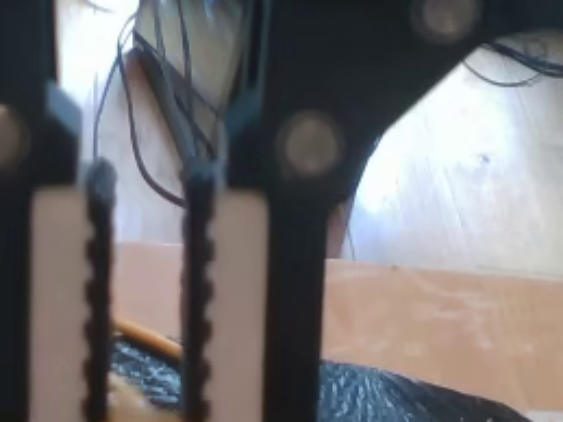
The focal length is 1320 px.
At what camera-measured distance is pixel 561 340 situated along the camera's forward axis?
0.775 m

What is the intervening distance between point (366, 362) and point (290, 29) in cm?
59.5

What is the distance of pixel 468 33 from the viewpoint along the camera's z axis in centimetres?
13.5

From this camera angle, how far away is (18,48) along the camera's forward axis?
0.134 metres

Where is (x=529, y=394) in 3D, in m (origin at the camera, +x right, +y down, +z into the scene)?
(0.134, 0.100, 0.733)

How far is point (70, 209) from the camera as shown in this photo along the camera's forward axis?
0.141 m

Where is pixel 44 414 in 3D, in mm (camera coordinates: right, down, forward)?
(-27, 23, 147)

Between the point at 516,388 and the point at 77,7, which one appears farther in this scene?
the point at 77,7

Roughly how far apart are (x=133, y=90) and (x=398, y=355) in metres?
1.620

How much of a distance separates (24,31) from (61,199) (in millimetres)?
19

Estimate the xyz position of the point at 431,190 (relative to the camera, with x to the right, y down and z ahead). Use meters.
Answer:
(0.265, -0.037, 2.372)

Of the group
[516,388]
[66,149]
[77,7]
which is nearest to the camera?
[66,149]

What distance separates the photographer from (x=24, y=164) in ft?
0.455

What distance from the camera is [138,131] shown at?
2.209 meters

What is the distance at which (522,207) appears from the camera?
94.60 inches

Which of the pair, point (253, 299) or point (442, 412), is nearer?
point (253, 299)

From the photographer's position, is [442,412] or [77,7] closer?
[442,412]

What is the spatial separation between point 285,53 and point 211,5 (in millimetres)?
1987

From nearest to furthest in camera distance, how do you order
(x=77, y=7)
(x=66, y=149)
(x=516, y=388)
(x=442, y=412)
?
(x=66, y=149) → (x=442, y=412) → (x=516, y=388) → (x=77, y=7)

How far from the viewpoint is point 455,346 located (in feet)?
2.455

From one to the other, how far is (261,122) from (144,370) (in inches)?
17.15

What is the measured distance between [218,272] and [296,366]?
0.016 metres

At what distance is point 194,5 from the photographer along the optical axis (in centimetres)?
216.8
